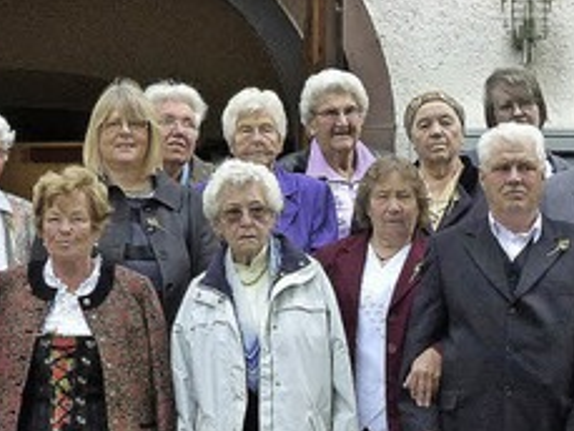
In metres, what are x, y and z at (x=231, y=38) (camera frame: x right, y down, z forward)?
(-0.39, -1.25, 13.62)

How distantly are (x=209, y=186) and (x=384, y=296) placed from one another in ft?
2.23

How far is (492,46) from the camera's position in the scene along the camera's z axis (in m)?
9.06

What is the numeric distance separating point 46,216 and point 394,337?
1.15m

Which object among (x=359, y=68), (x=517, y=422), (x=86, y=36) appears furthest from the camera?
(x=86, y=36)

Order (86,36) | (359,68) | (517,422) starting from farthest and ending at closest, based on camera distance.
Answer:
(86,36) > (359,68) > (517,422)

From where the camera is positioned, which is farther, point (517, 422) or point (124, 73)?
point (124, 73)

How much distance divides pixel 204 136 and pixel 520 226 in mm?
8576

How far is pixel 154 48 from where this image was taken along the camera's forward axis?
1373 centimetres

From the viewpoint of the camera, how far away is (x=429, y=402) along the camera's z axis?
19.1ft

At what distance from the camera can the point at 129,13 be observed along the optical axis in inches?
534

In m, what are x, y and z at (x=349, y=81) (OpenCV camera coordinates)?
(0.22, -0.46, 6.69)

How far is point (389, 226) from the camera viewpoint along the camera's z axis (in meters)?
6.09

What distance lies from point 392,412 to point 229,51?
7.98m

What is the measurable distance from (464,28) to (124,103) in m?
3.30

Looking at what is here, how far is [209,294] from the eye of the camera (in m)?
5.84

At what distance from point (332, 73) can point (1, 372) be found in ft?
5.56

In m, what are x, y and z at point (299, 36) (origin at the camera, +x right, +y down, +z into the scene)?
(0.06, -0.86, 9.25)

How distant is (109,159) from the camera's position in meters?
6.14

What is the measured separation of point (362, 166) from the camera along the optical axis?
22.4 feet

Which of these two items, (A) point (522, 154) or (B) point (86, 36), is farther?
(B) point (86, 36)

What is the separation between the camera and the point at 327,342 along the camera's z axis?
583 centimetres

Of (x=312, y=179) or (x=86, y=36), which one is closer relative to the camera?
(x=312, y=179)
